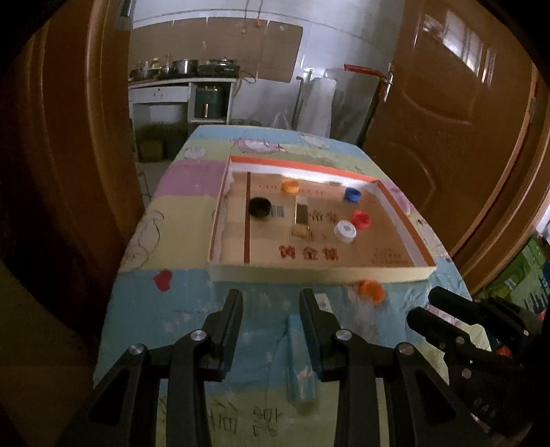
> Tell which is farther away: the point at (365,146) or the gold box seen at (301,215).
point at (365,146)
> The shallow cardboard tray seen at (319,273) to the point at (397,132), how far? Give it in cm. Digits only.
96
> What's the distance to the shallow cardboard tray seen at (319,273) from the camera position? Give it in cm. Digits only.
20
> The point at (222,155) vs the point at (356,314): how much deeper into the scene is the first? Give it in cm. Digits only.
20
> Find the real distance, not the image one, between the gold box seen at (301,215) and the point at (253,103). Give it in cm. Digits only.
196
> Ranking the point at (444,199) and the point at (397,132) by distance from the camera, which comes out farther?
point at (397,132)
